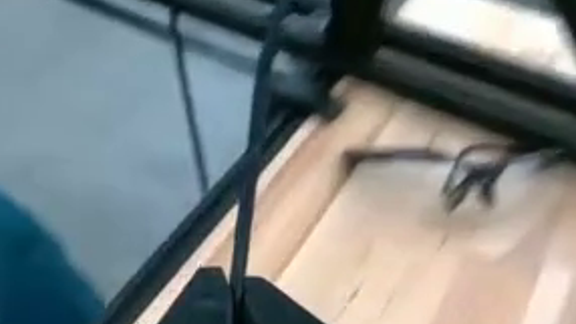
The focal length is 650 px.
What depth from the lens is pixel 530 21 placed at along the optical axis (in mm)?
627

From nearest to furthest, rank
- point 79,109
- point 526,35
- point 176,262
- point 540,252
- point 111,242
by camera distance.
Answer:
point 176,262
point 540,252
point 526,35
point 111,242
point 79,109

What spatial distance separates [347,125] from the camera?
504mm

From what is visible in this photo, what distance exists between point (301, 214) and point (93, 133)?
46.78 inches

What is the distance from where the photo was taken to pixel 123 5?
75.48 inches

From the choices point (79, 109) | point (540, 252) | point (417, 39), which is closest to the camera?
point (540, 252)

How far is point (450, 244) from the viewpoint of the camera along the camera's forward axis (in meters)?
0.435

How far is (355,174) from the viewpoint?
468mm

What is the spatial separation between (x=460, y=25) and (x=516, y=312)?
0.291 metres

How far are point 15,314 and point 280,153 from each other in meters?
0.315

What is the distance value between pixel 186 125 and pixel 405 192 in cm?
117.0

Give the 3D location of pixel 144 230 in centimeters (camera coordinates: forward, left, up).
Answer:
(134.1, 30.5, -14.4)

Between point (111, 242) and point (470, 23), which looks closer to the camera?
point (470, 23)

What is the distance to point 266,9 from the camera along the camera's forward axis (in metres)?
0.580

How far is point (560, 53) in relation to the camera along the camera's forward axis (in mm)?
590

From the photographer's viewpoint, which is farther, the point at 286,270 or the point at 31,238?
the point at 31,238

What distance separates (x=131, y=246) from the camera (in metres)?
1.308

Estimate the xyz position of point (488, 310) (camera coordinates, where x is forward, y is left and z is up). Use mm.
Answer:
(402, -114, -87)

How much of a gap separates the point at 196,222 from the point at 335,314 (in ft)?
0.346

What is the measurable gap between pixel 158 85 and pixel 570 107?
4.198ft

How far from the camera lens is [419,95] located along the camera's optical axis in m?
0.524

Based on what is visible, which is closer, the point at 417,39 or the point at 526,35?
the point at 417,39

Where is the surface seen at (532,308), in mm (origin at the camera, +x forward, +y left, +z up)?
(407, -140, -86)
